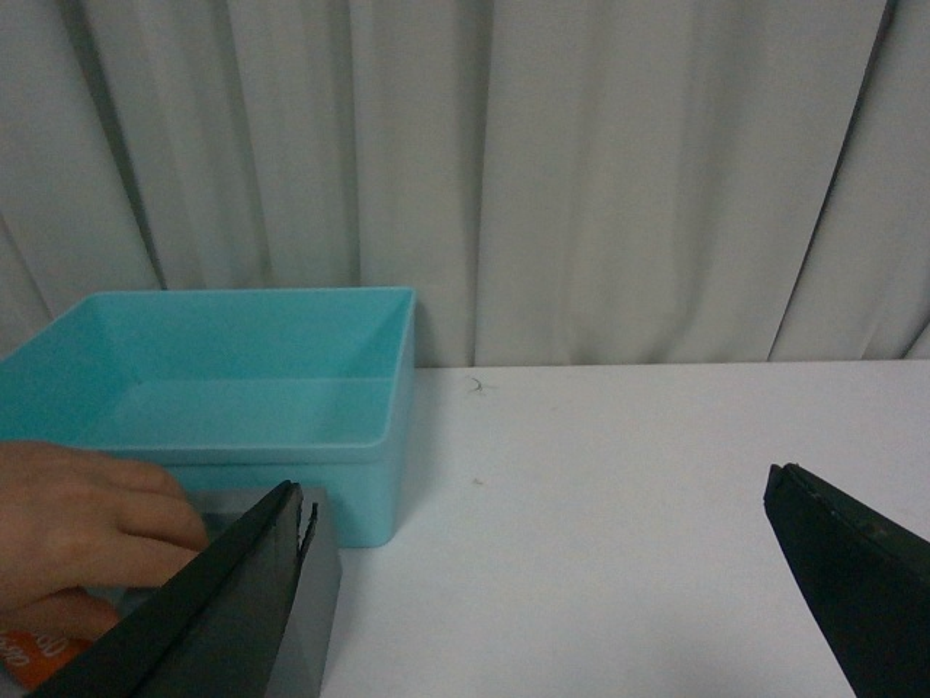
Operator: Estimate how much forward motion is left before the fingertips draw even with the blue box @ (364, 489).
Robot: Around 20.8 centimeters.
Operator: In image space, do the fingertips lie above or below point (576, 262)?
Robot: Below.
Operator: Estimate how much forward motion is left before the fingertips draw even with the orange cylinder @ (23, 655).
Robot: Around 11.0 centimeters.
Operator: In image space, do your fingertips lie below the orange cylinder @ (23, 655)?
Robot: No.
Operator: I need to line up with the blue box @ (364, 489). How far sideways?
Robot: Left: 7.6 centimeters.
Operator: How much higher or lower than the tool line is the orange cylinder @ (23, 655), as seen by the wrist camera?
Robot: Down: 22.3 centimeters.
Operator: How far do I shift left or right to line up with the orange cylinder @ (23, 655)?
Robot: Left: 24.5 centimeters.
